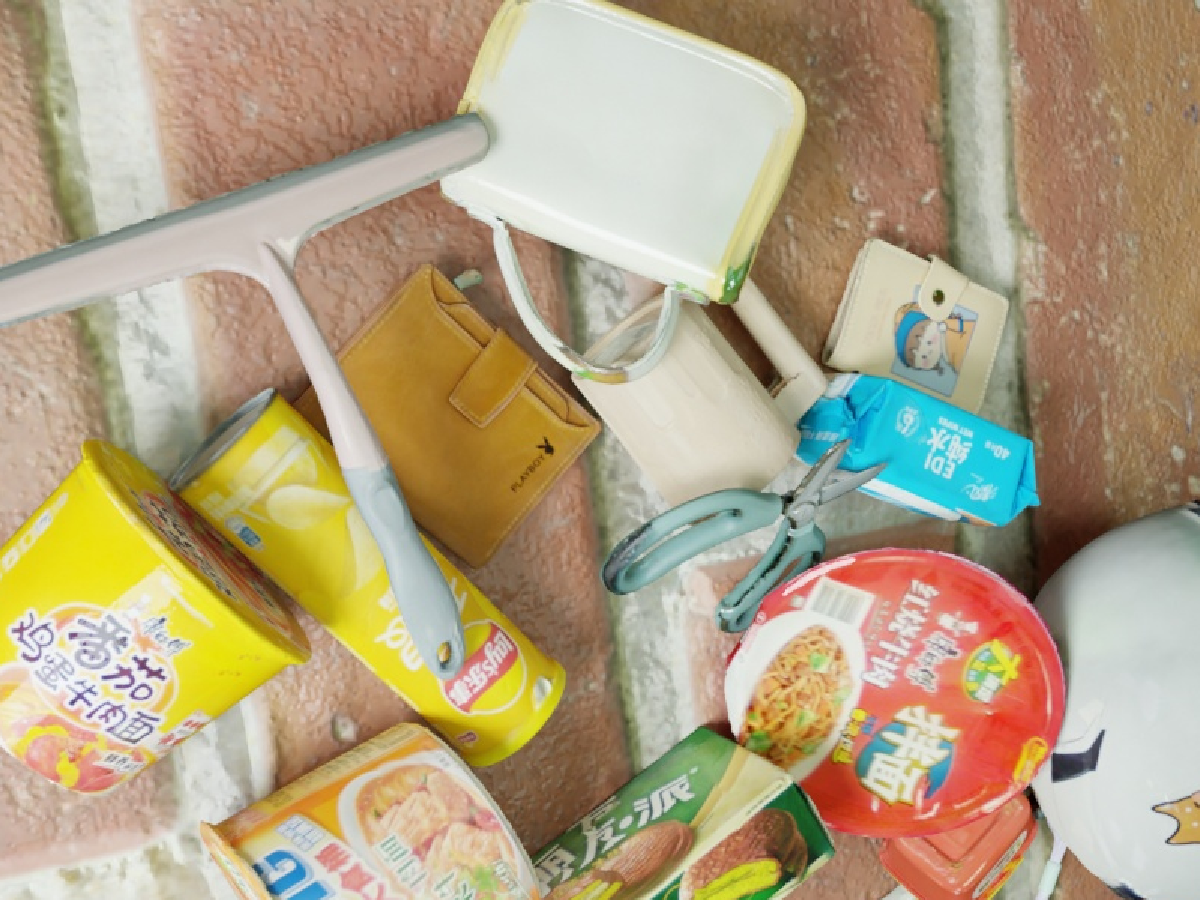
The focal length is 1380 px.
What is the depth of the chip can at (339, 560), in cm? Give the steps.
Edges: (215, 430), (531, 737)
Physical size across the view ≈ 22.3 cm
Apparent size = √((531 - 215)² + (737 - 430)²) = 441 px
Distance from the camera = focal length · physical size / apparent size = 1380 · 22.3 / 441 = 69.8 cm
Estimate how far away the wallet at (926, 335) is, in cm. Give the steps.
Edges: (840, 302), (998, 350)
Physical size across the view ≈ 10.2 cm
Apparent size = √((998 - 840)² + (350 - 302)²) = 165 px
Distance from the camera = focal length · physical size / apparent size = 1380 · 10.2 / 165 = 85.3 cm
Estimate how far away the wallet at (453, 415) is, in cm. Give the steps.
Edges: (359, 332), (541, 501)
Physical size across the view ≈ 13.1 cm
Apparent size = √((541 - 359)² + (501 - 332)²) = 248 px
Distance from the camera = focal length · physical size / apparent size = 1380 · 13.1 / 248 = 72.9 cm
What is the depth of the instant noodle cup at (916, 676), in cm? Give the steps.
Edges: (724, 691), (1065, 691)
Physical size across the view ≈ 20.2 cm
Apparent size = 1065 - 724 = 341 px
Distance from the camera = focal length · physical size / apparent size = 1380 · 20.2 / 341 = 81.7 cm
